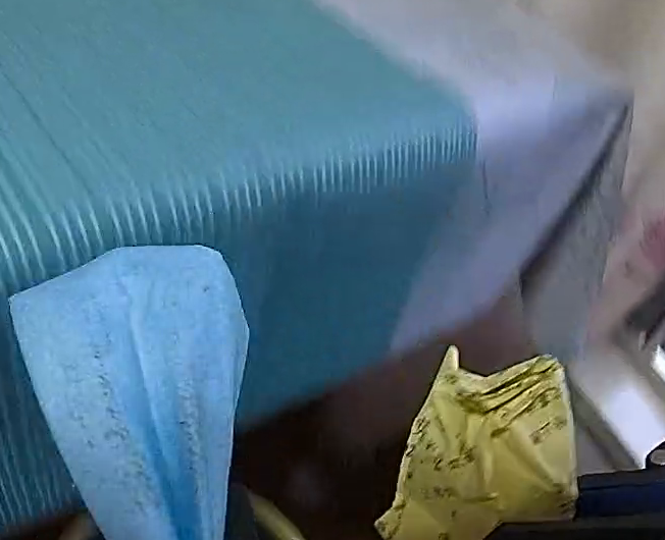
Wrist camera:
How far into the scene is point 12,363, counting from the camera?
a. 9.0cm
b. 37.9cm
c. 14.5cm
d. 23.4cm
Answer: c
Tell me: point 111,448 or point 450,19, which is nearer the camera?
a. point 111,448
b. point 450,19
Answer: a
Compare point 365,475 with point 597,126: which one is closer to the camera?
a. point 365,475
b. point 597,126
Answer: b
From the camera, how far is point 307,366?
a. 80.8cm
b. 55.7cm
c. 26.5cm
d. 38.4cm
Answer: c
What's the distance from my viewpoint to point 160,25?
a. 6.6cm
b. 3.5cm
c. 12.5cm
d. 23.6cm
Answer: d
